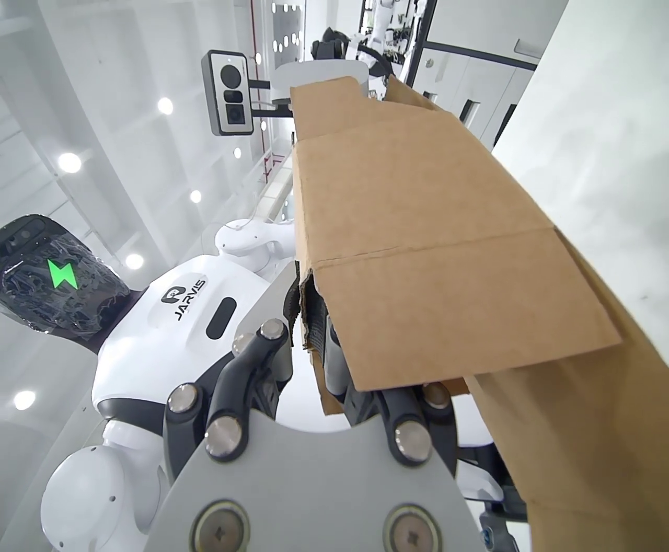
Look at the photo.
Input: Looking at this photo, what's the depth of the carton at (407, 225)?
1: 2.6 feet
2: 0.6 feet
3: 1.3 feet
4: 0.3 feet
Output: 4
Input: Looking at this photo, what's the depth of point (467, 106)?
1: 0.5 feet
2: 1.0 feet
3: 2.2 feet
Output: 3
Input: Looking at this photo, what's the depth of point (116, 164)?
1: 4.7 feet
2: 3.0 feet
3: 7.4 feet
4: 11.5 feet
Output: 4
Input: Looking at this photo, what's the depth of point (66, 422)?
1: 5.4 feet
2: 11.3 feet
3: 7.8 feet
4: 16.3 feet
Output: 2
Input: Looking at this photo, what's the depth of point (78, 197)?
1: 3.1 feet
2: 5.8 feet
3: 11.1 feet
Output: 3
Input: Looking at this photo, what's the depth of point (50, 422)?
1: 6.2 feet
2: 2.1 feet
3: 3.6 feet
4: 10.7 feet
Output: 4
Input: Is the separation between point (71, 114) and the camera under 23 feet?
1: Yes
2: No
Output: 1
Input: Estimate the distance from the camera to point (445, 452).
1: 0.3 feet
2: 0.6 feet
3: 0.2 feet
4: 1.0 feet
Output: 3
